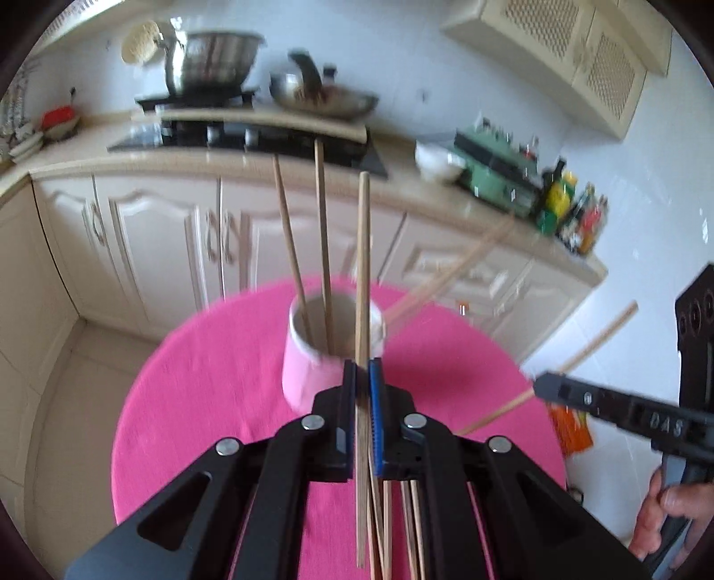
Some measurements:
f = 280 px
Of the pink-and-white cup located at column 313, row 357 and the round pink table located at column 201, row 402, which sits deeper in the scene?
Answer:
round pink table
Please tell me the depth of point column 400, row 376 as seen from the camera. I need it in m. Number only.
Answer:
0.324
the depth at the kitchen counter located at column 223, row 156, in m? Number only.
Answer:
0.467
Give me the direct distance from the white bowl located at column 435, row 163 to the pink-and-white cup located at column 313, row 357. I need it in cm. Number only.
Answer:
64.8
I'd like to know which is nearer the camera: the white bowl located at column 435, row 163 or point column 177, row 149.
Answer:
point column 177, row 149
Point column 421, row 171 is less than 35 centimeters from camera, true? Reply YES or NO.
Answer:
NO
